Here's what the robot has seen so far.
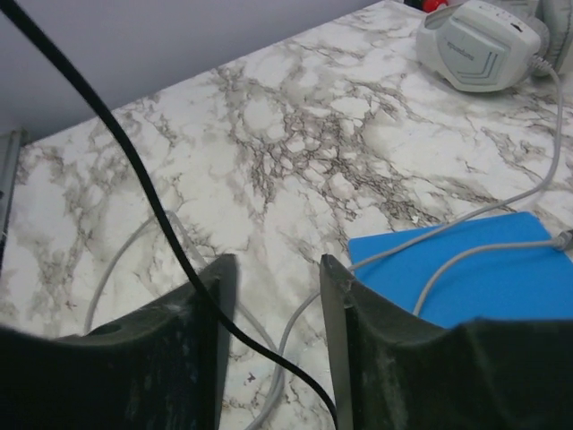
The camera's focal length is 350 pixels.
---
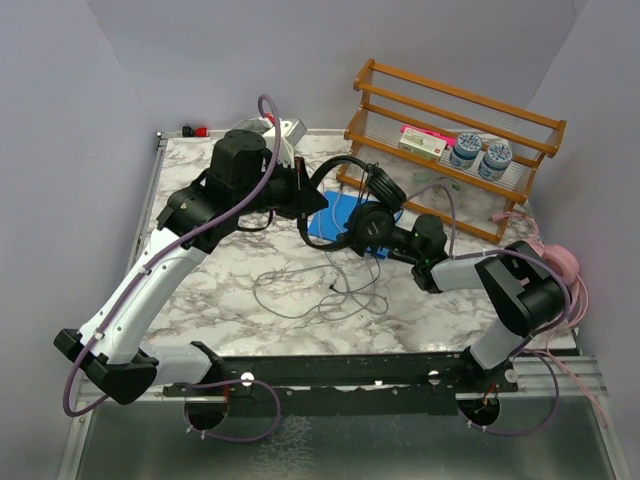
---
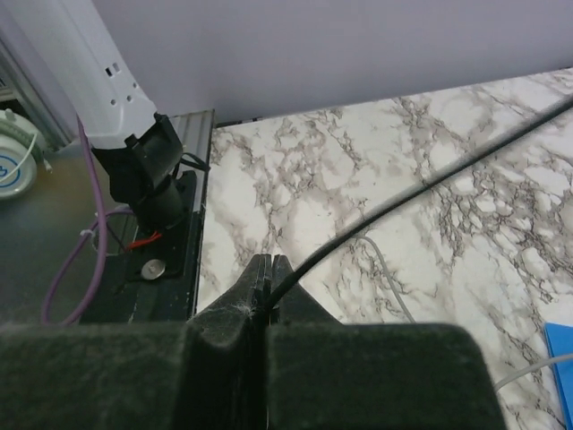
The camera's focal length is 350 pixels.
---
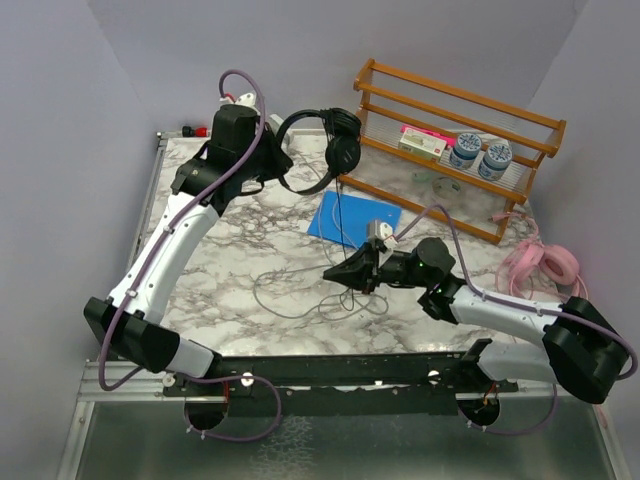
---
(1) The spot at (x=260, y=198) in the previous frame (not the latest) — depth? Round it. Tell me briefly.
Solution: 0.50 m.
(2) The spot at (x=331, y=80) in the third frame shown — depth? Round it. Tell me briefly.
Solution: Depth: 0.66 m.
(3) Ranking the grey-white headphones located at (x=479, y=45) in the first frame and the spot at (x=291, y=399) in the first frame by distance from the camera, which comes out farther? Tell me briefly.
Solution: It would be the grey-white headphones located at (x=479, y=45) in the first frame.
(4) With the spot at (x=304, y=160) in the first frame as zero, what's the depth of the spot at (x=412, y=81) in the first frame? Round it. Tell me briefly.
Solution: The spot at (x=412, y=81) in the first frame is farther by 0.06 m.
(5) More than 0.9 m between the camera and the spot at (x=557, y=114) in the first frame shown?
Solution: No.
